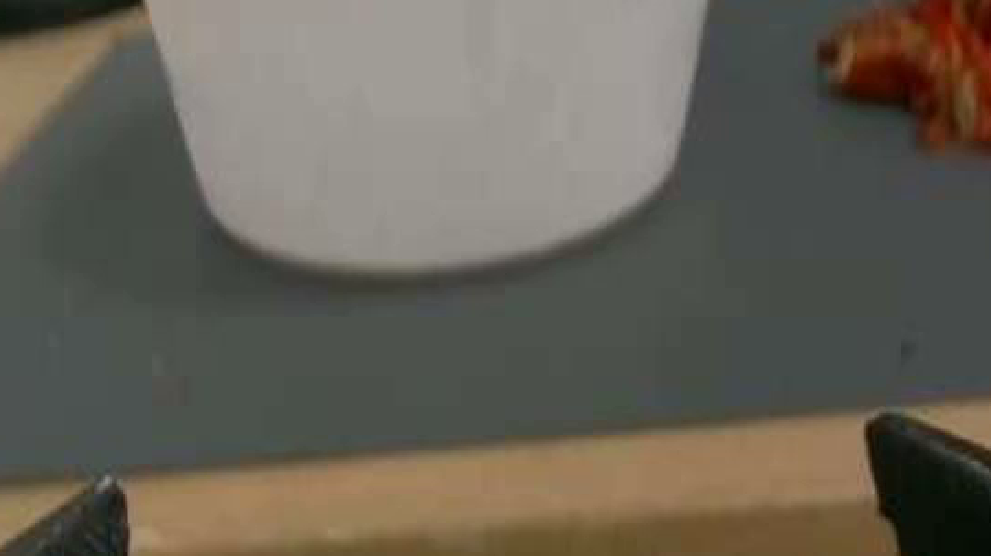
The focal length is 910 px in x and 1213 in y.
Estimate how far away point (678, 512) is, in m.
0.216
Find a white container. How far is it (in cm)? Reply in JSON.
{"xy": [432, 8], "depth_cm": 26.2}
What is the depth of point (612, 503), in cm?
21.9
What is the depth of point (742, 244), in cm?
29.2
